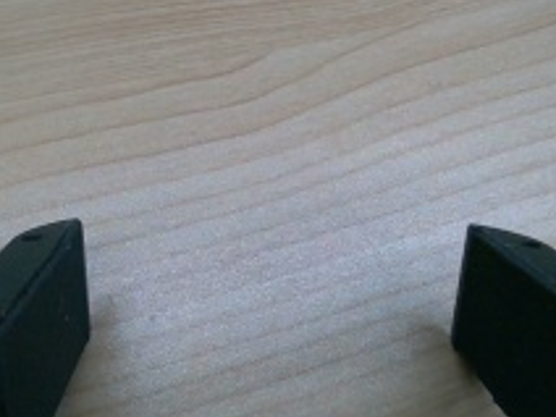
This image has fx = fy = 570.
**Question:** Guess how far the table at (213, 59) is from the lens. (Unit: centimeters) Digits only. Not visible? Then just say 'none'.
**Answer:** 14

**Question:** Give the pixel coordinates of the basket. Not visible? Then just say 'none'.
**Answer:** none

